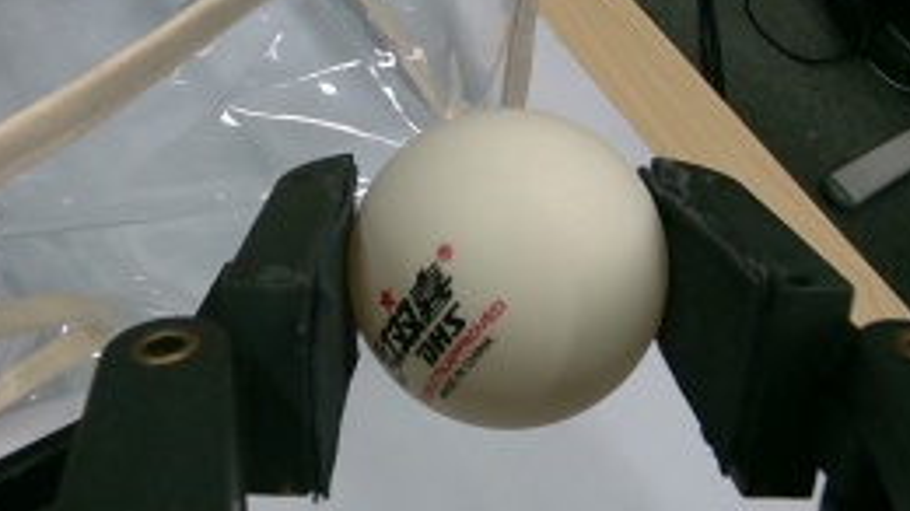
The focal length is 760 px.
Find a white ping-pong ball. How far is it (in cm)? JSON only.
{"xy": [505, 246], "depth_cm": 7.6}
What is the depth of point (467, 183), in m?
0.080
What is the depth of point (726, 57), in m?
1.483
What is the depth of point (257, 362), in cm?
7.1
